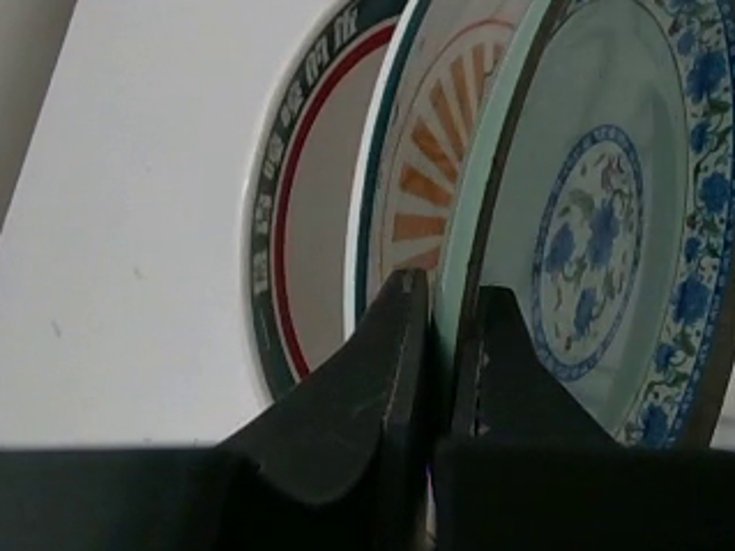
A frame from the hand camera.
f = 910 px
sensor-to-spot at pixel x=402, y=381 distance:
10 centimetres.
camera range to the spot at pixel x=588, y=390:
20 centimetres.
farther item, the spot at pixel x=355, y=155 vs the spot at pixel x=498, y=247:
The spot at pixel x=355, y=155.
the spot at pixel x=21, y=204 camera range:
47 centimetres.
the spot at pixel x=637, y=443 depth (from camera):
22 centimetres.
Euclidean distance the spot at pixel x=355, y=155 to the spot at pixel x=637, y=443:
12 centimetres.
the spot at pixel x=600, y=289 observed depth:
20 centimetres.
